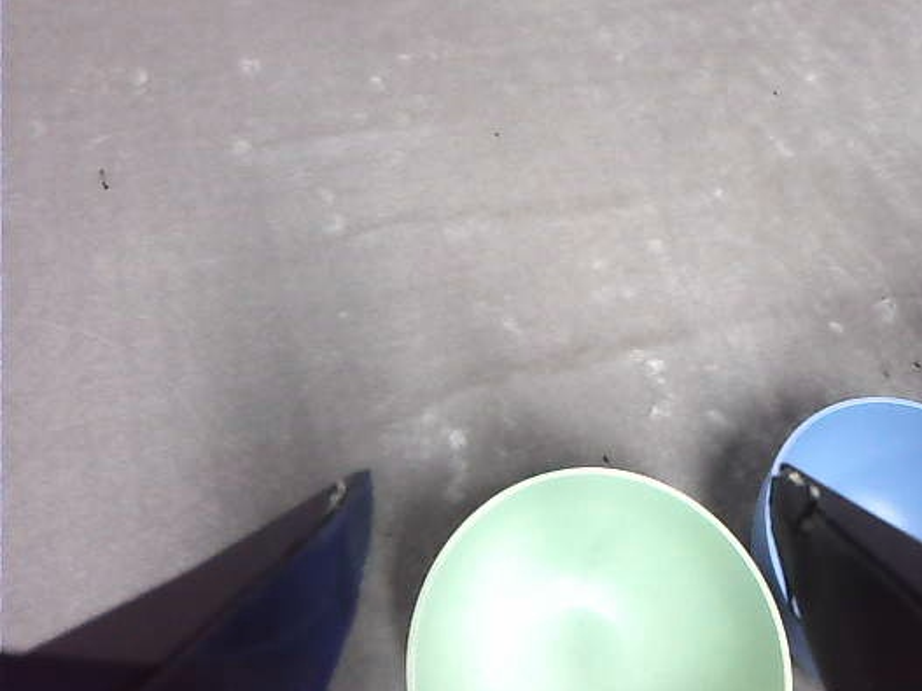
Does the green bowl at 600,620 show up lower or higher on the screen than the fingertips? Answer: lower
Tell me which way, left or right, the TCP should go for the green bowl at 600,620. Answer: right
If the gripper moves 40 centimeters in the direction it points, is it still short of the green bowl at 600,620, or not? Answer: no
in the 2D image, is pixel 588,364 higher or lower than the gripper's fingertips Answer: higher
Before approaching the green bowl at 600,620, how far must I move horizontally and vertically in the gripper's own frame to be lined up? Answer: 1.3 centimeters to the right, 19.5 centimeters down
